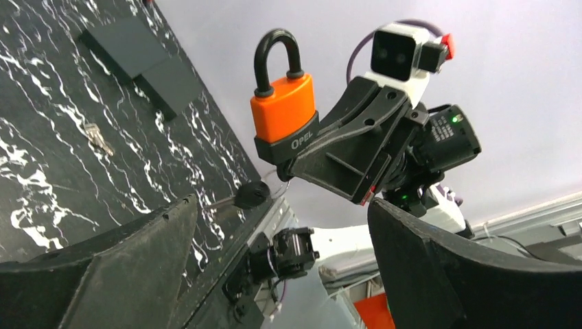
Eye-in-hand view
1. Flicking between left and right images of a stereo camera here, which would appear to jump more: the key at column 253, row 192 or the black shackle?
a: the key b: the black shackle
b
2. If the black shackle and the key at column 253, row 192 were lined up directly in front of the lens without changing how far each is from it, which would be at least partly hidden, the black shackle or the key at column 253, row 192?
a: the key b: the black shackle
a
